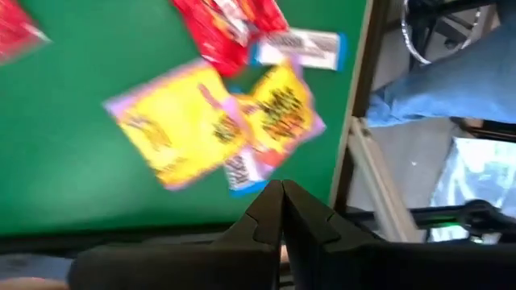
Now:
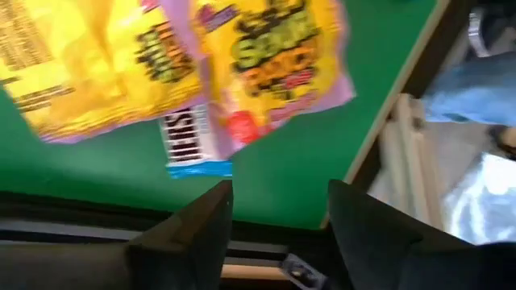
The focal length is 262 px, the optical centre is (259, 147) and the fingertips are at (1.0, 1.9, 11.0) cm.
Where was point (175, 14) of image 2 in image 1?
[229, 110]
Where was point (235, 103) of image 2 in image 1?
[265, 145]
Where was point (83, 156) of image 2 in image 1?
[190, 195]
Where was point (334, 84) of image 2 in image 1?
[313, 123]
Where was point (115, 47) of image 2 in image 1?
[203, 131]
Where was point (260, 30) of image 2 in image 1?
[272, 108]
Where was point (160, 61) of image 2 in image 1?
[225, 133]
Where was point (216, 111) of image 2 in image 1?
[255, 152]
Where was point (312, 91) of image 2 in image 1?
[303, 130]
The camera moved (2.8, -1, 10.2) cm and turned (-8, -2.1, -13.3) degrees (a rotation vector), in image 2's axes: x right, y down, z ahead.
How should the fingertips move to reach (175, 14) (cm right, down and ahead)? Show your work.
In image 1: (229, 110)
Lens distortion: small
Corrected for the turn = (229, 110) rotated by (8, 2.1, 13.3) degrees = (252, 67)
Disparity in x = 252 - 175 = 77 px
Pixels from centre = 252 - 259 = -7 px
Depth = (focal length × move right - pixels from centre × move ahead) / disparity = (262 × 2.8 - (-7) × 10.2) / 77 = (733.6 - (-71.4)) / 77 = 805 / 77 = 10.5 cm
Right of the camera = (x - centre x) × depth / focal length = (175 - 259) × 10.5 / 262 = -3.4 cm
Down from the camera = (y - centre y) × depth / focal length = (14 - 147) × 10.5 / 262 = -5.3 cm
Offset = (right, down, depth) - fingertips = (-3.4, -5.3, 10.5) - (1.0, 1.9, 11.0) = (-4.4, -7.2, -0.5) cm
If I closed now, would that point be between the fingertips? no
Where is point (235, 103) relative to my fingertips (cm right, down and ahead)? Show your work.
In image 1: (265, 145)
Lens distortion: small
Corrected for the turn = (265, 145) rotated by (8, 2.1, 13.3) degrees = (279, 111)
Disparity in x = 279 - 235 = 44 px
Pixels from centre = 279 - 259 = 20 px
Depth = (focal length × move right - pixels from centre × move ahead) / disparity = (262 × 2.8 - 20 × 10.2) / 44 = (733.6 - 204) / 44 = 529.6 / 44 = 12.0 cm
Right of the camera = (x - centre x) × depth / focal length = (235 - 259) × 12.0 / 262 = -1.1 cm
Down from the camera = (y - centre y) × depth / focal length = (103 - 147) × 12.0 / 262 = -2.0 cm
Offset = (right, down, depth) - fingertips = (-1.1, -2.0, 12.0) - (1.0, 1.9, 11.0) = (-2.1, -3.9, 1.0) cm
If I closed now, would that point be between the fingertips? no
